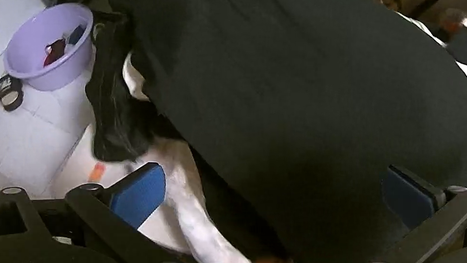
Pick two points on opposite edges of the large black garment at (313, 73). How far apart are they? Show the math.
Physical span ≈ 24.9 cm
Edges: (212, 167), (385, 8)
Span in the image = sqrt((385 - 212)^2 + (167 - 8)^2) = 235 px
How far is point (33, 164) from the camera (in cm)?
107.4
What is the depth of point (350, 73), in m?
0.336
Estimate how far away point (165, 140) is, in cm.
47.3
